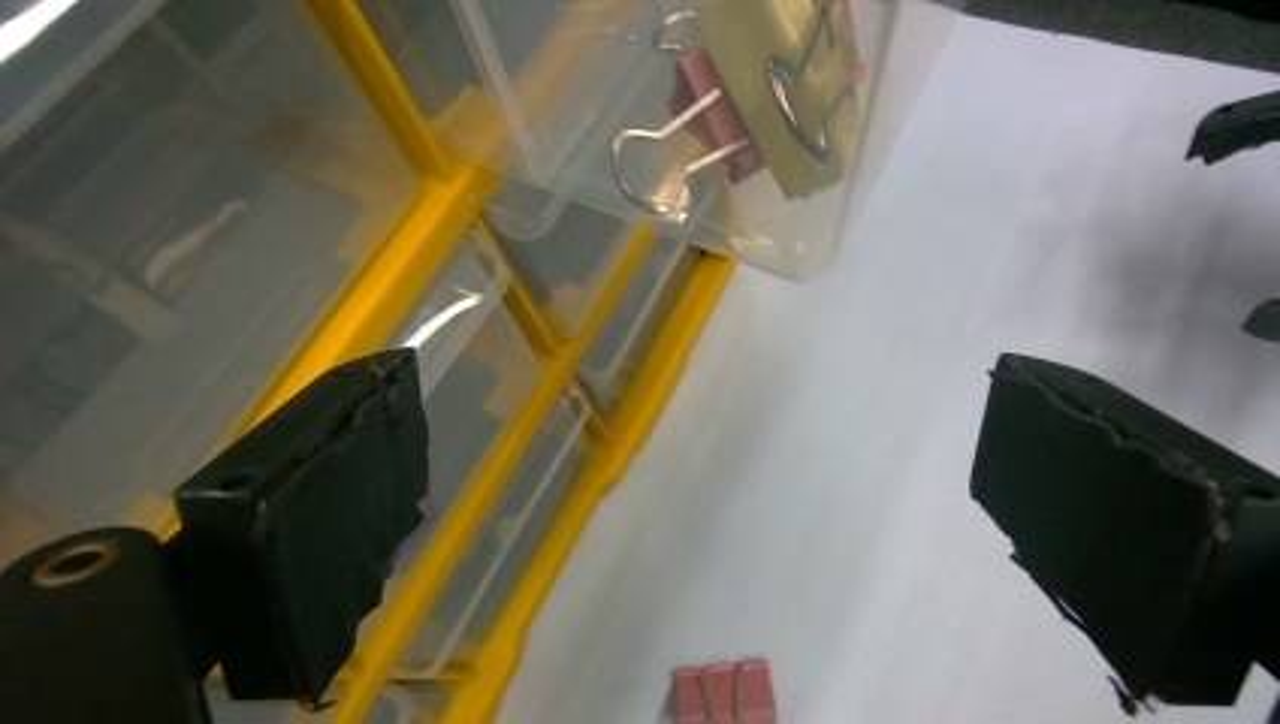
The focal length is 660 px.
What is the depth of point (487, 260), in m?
0.17
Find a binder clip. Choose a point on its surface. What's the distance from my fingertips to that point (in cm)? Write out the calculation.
Where the fingertips would meet: at (695, 406), depth ~ 11.4 cm
Binder clip: at (723, 689), depth ~ 28.1 cm
Ahead = object depth - fingertip depth = 28.1 - 11.4 = 16.7 cm
Right of the fingertips ~ 2.6 cm
Down from the fingertips ~ 13.3 cm
Distance = sqrt(ahead**2 + right**2 + down**2) = sqrt(16.7**2 + 2.6**2 + 13.3**2) = 21.5 cm
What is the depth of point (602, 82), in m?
0.11
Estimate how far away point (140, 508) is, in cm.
12.3
